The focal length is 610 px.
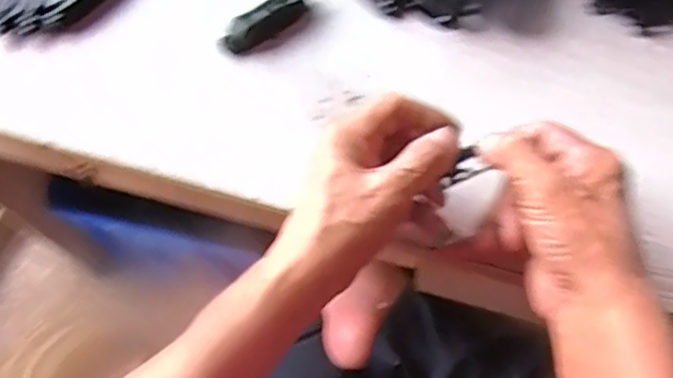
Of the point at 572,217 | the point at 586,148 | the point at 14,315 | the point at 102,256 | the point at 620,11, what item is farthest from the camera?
the point at 14,315

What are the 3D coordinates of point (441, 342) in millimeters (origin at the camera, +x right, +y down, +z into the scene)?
(96, 141, 567)

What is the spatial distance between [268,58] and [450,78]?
14.4 cm

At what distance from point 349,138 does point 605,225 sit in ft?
0.467

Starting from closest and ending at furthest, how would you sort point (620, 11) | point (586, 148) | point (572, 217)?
point (572, 217) < point (586, 148) < point (620, 11)

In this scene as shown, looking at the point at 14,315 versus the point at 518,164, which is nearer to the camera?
the point at 518,164

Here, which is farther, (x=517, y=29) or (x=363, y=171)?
(x=517, y=29)

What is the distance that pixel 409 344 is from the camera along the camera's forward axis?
0.565 m

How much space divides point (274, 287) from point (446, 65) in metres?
0.241

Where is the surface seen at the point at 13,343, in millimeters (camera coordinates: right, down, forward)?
(-628, 302, 1199)

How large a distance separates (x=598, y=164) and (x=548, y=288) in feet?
0.246

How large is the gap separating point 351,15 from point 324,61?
0.141 ft

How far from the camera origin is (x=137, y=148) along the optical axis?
2.109 feet

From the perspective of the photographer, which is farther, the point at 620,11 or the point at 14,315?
the point at 14,315

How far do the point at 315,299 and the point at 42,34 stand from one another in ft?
1.068

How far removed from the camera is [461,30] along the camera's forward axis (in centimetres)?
48.1

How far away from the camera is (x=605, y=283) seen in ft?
1.020

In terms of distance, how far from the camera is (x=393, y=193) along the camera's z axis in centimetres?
32.9

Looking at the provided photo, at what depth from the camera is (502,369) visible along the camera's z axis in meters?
0.553

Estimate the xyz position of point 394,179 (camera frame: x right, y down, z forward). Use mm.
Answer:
(32, -5, 336)

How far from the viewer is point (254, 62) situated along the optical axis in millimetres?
485

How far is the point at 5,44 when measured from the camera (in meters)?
0.503

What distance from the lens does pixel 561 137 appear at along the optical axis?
36.6 centimetres
